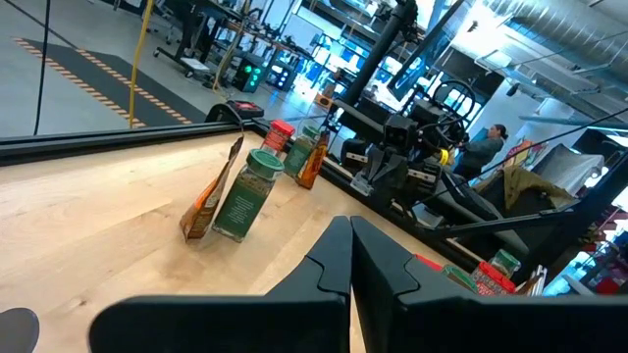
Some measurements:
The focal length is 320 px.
<question>Say whether the arm needs to shift left or right to align with the green-lidded jar @ [256, 177]. Answer in JSON.</question>
<answer>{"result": "left"}</answer>
<question>What is the distance between the camera and the green-lidded jar @ [256, 177]? (Unit: cm) Answer in JSON.</question>
<answer>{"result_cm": 36.5}</answer>
